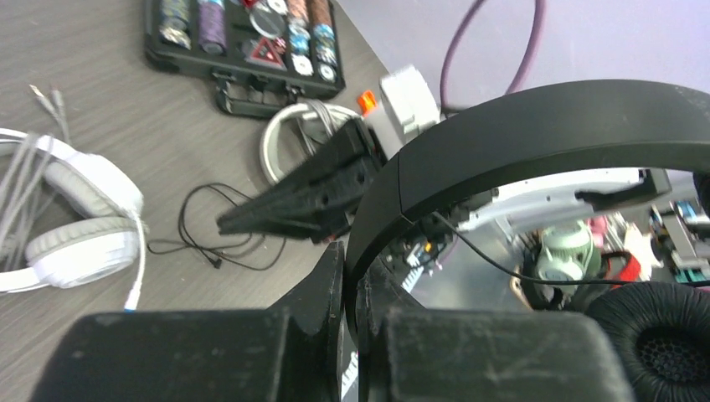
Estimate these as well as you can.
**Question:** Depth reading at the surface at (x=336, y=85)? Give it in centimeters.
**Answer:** 68.0 centimetres

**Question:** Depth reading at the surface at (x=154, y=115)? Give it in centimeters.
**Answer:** 53.0 centimetres

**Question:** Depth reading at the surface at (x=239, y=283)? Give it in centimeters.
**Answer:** 53.7 centimetres

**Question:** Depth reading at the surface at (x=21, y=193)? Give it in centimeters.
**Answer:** 37.4 centimetres

